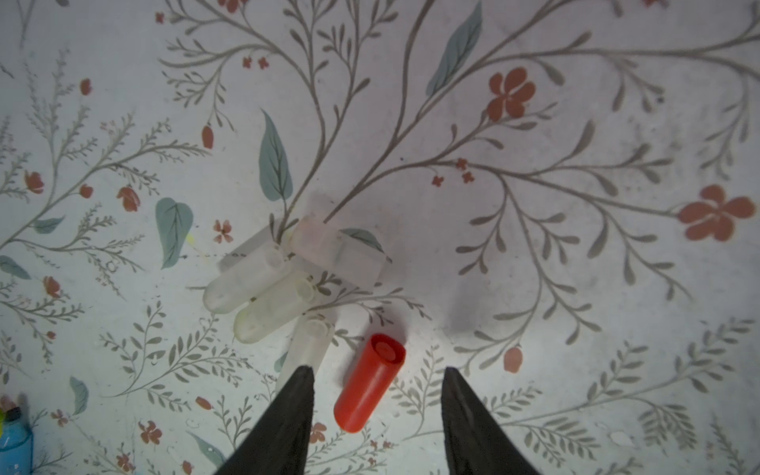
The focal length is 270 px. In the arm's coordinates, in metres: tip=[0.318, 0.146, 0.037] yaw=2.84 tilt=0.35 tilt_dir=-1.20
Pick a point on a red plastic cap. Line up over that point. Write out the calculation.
Red plastic cap: at (367, 382)
Spot straight below the gripper: (380, 364)
Gap right in the image ≈ -0.006 m
Gap up in the image ≈ -0.009 m
Image right, in the arm's axes = (cos(yaw), sin(yaw)) = (cos(2.84), sin(2.84)) = (-0.955, 0.297)
Image up, in the arm's axes = (-sin(yaw), cos(yaw)) = (-0.297, -0.955)
Move = gap right × image right + gap up × image up = -0.006 × (-0.955, 0.297) + (-0.009) × (-0.297, -0.955) = (0.008, 0.007) m
Goal = tip + move = (0.318, 0.146) + (0.008, 0.007) = (0.326, 0.153) m
Distance to move = √(0.008² + 0.007²) = 0.011 m
Lined up already (within 0.02 m)? 0.011 < 0.02, so yes
